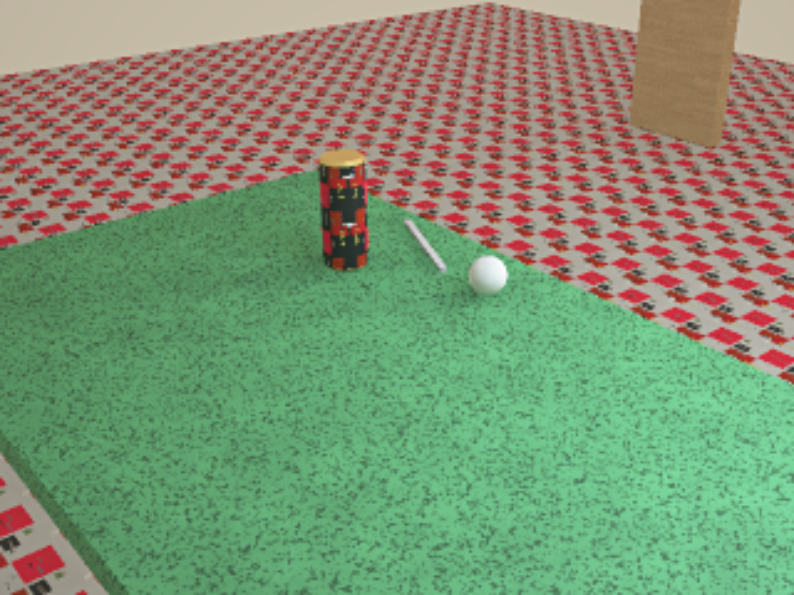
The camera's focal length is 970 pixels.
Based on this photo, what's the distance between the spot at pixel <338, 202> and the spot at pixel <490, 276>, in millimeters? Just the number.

190

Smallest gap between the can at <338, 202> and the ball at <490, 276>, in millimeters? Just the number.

131

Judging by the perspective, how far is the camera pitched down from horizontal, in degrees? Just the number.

27

